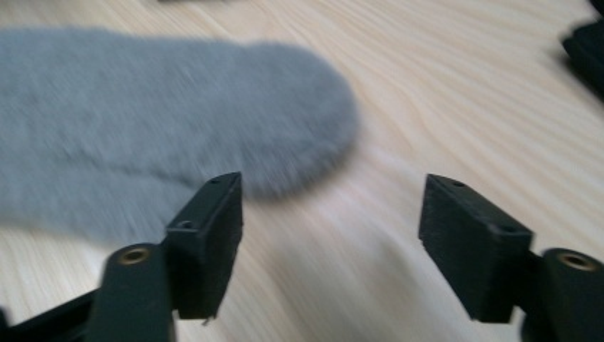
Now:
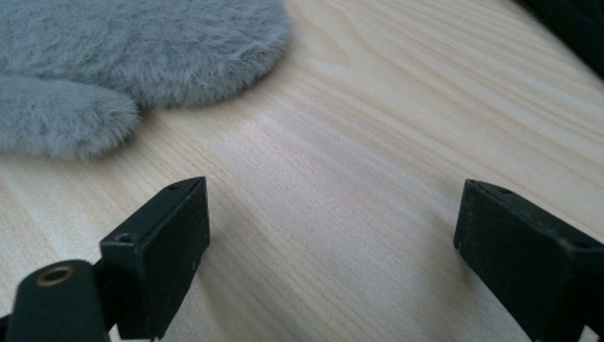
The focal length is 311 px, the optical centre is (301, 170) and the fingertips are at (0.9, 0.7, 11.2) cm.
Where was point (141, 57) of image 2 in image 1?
[218, 157]
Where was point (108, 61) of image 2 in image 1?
[188, 160]
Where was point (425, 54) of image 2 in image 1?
[491, 150]
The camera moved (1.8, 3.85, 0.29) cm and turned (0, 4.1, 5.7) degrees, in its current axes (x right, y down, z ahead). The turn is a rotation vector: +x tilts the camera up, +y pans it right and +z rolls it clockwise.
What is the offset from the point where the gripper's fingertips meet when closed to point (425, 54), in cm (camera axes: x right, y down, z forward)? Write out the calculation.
Same point in image 1: (491, 150)
Lens distortion: small
With the camera's turn undone = (491, 150) rotated by (0, -4.1, -5.7) degrees = (459, 134)
Disparity in y = 134 - 54 = 80 px
Pixels from centre = 134 - 170 = -36 px
Depth = (focal length × move down - pixels from centre × move ahead) / disparity = (311 × 3.85 - (-36) × 0.29) / 80 = (1197.35 - (-10.44)) / 80 = 1207.79 / 80 = 15.1 cm
Right of the camera = (x - centre x) × depth / focal length = (425 - 301) × 15.1 / 311 = 6.0 cm
Down from the camera = (y - centre y) × depth / focal length = (54 - 170) × 15.1 / 311 = -5.6 cm
Offset = (right, down, depth) - fingertips = (6.0, -5.6, 15.1) - (0.9, 0.7, 11.2) = (5.1, -6.3, 3.9) cm
Between the fingers? no
